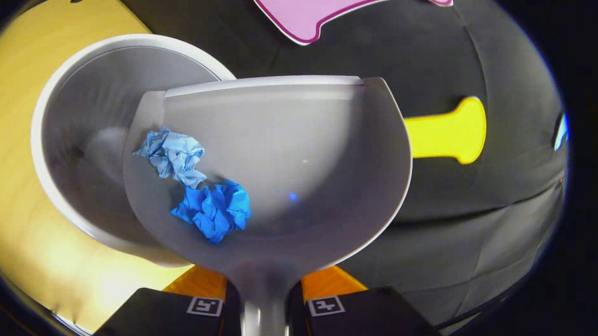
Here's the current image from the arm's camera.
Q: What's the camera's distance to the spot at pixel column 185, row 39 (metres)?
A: It's about 0.275 m away.
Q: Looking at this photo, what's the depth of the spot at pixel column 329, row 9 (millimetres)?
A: Roughly 191 mm from the viewpoint.
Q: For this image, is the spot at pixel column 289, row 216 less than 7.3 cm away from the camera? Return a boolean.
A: false
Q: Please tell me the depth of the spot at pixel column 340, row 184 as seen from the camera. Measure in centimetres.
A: It's 17.7 cm away.
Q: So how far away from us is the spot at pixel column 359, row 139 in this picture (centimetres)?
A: Maybe 18.3 cm.
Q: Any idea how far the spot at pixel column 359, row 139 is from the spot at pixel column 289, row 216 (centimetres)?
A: ~10.1 cm
